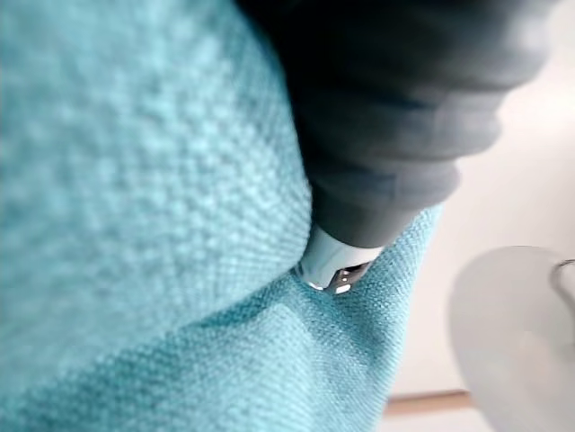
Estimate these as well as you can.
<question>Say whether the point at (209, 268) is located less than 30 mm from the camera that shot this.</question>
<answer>no</answer>
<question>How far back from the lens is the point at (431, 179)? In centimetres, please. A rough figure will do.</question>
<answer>Somewhere near 6 cm.</answer>
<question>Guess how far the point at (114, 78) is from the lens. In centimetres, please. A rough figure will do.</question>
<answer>The point at (114, 78) sits about 5 cm away.</answer>
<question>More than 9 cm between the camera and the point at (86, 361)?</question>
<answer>no</answer>
